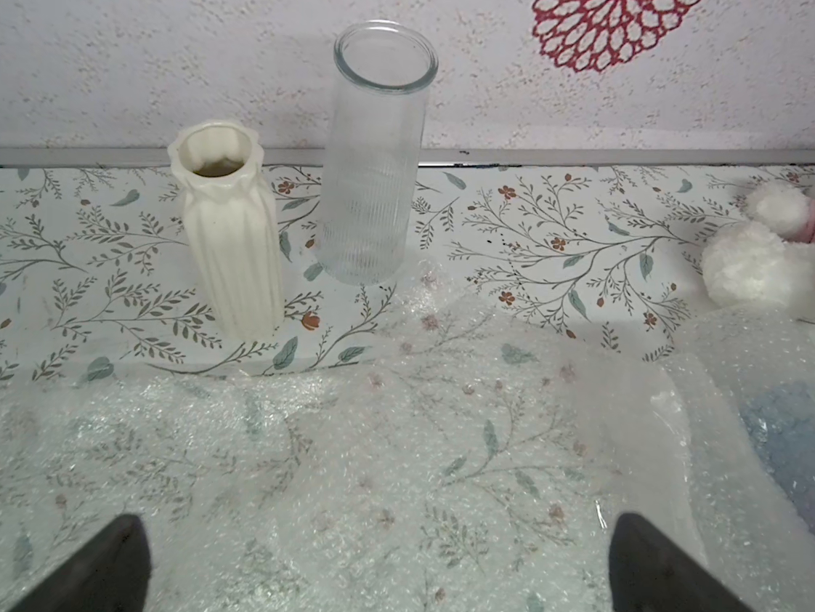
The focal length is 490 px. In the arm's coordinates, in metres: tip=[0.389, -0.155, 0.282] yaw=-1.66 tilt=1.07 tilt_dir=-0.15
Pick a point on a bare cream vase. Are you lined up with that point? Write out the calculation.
Bare cream vase: pixel (227, 238)
Going straight down, the gripper lands at: (340, 595)
Gap right in the picture ≈ -0.081 m
Gap up in the picture ≈ 0.162 m
Picture right, in the arm's axes = (cos(yaw), sin(yaw)) = (cos(-1.66), sin(-1.66)) = (-0.089, -0.996)
Picture up, in the arm's axes = (-sin(yaw), cos(yaw)) = (0.996, -0.089)
Move = gap right × picture right + gap up × picture up = -0.081 × (-0.089, -0.996) + 0.162 × (0.996, -0.089) = (0.169, 0.066) m
Target = tip + move = (0.389, -0.155) + (0.169, 0.066) = (0.558, -0.089) m
Length of the move = √(0.169² + 0.066²) = 0.181 m
Lined up (within 0.02 m)? 0.181 ≥ 0.02, so no
